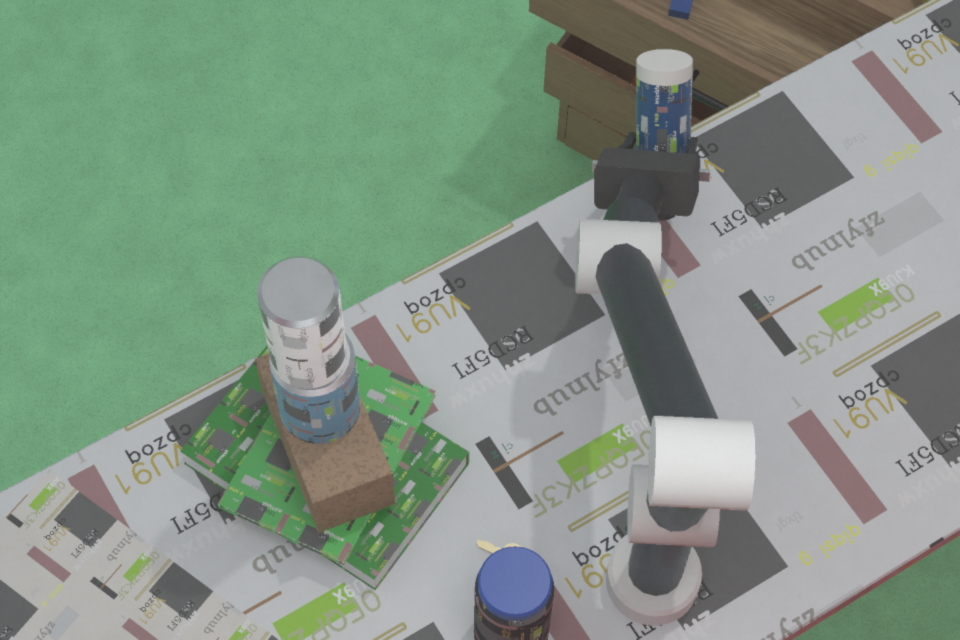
What depth does the camera see the jar located at <513, 596> at? Use centimetres. Answer: 158
How far back from the lens is the bottle located at <663, 102>? Use centimetres. Answer: 181
From this vantage point, how far off is the can located at <303, 321>? Use centimetres. Answer: 147
Give me the range from the camera to point <578, 349>. Use centimetres. Answer: 185
Farther one, point <9, 477> or point <144, 542>? Answer: point <9, 477>
